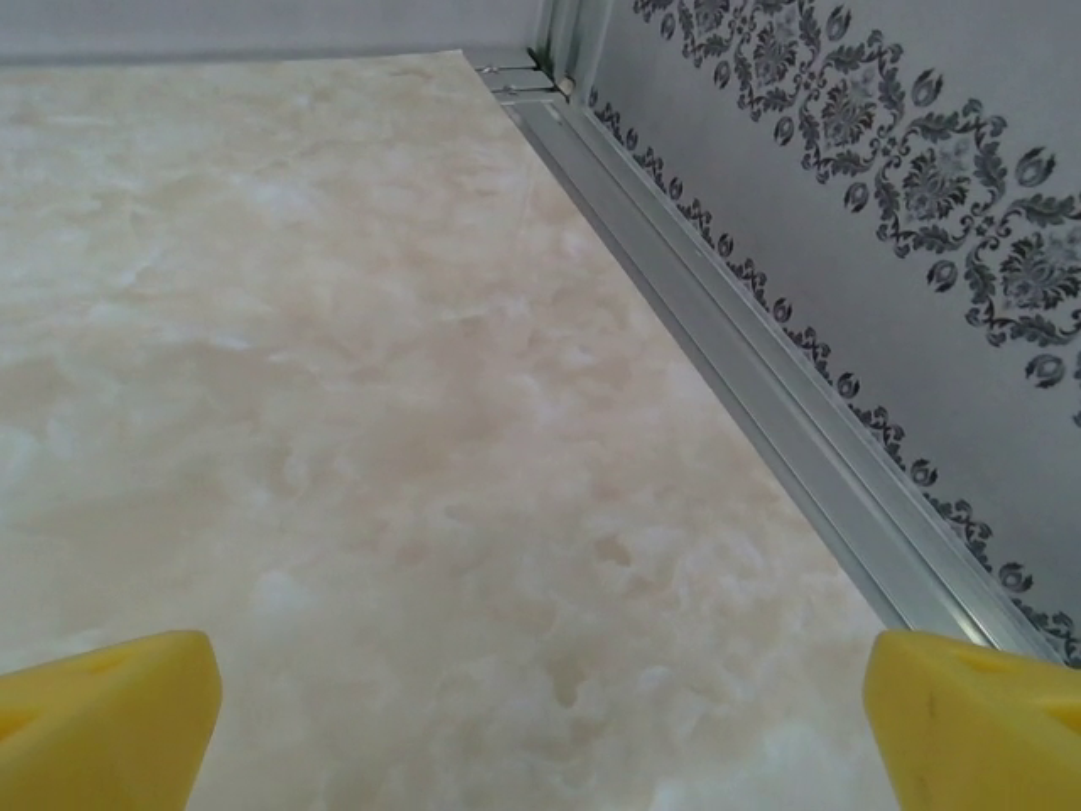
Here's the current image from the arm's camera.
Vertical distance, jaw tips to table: 11.2 cm
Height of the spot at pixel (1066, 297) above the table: 6.7 cm
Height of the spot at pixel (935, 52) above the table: 10.4 cm
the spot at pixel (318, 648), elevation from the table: 0.0 cm
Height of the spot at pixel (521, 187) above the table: 0.0 cm
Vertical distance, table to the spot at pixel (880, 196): 4.2 cm
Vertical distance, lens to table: 20.5 cm
